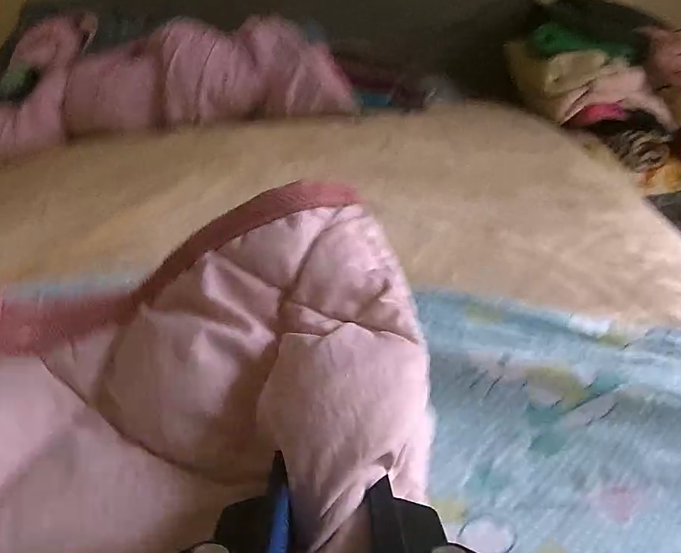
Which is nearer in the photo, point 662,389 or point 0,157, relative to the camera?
point 662,389

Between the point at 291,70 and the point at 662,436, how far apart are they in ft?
3.297

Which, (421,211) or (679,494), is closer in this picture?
(679,494)

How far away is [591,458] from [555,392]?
0.053 metres

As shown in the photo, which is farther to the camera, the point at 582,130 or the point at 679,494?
the point at 582,130

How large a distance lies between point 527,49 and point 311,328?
1623 mm

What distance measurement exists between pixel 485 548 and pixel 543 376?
0.133 m

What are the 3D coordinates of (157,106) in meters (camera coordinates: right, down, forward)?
(-0.458, -0.450, 1.079)

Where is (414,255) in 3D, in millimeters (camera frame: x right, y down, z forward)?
(77, -22, 488)

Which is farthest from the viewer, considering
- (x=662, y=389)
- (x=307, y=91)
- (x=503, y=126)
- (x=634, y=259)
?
(x=503, y=126)

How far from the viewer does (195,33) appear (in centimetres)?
104.9

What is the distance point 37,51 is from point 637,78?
1.804m

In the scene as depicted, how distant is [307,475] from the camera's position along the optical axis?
3.80 inches

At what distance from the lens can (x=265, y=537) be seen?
0.075m

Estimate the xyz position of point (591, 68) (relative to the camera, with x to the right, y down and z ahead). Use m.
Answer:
(0.714, -0.628, 1.119)

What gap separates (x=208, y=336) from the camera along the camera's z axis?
0.457 feet

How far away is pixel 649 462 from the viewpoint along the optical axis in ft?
0.768

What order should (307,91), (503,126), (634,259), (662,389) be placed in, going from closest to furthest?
(662,389) < (634,259) < (307,91) < (503,126)

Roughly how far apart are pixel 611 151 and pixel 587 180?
0.512 metres

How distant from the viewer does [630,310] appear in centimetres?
40.1

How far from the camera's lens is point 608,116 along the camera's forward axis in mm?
1128

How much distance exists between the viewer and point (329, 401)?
0.109m

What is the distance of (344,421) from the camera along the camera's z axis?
0.342 ft
